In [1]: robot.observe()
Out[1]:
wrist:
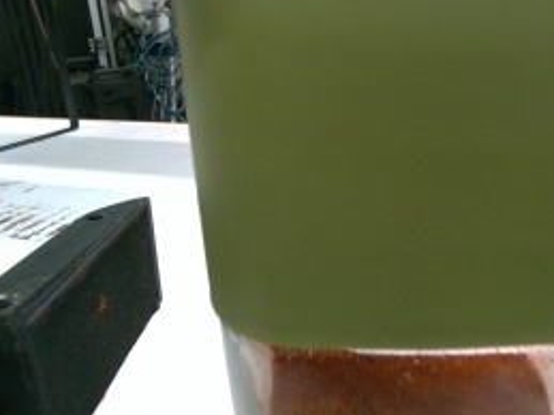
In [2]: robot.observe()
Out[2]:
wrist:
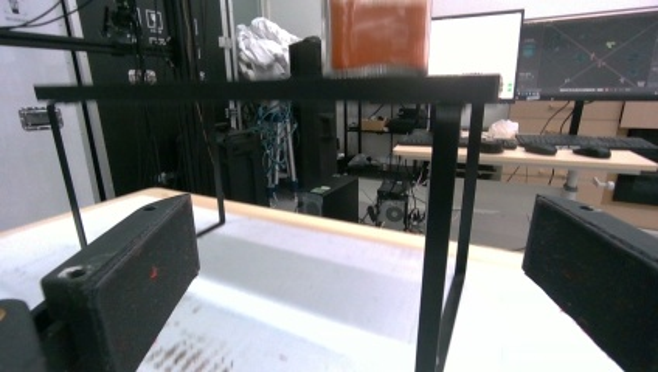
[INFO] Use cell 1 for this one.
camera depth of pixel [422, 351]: 47 mm
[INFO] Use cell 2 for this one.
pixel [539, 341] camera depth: 283 mm
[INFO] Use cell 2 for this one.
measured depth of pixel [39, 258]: 441 mm
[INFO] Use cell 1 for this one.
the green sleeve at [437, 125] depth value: 39 mm
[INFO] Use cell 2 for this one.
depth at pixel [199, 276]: 394 mm
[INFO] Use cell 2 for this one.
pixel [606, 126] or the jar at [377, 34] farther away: pixel [606, 126]
